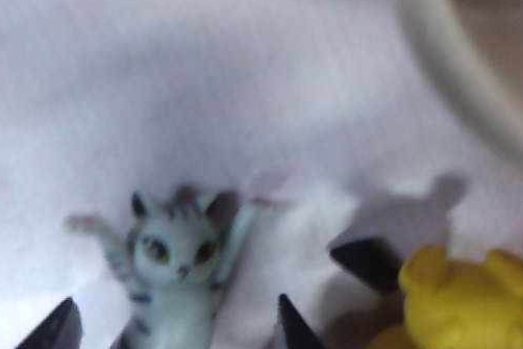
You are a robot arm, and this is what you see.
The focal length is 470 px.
Question: How far should you strafe to line up with the yellow doll at (454, 306) in meters? Roughly is fine.
Answer: right: 0.05

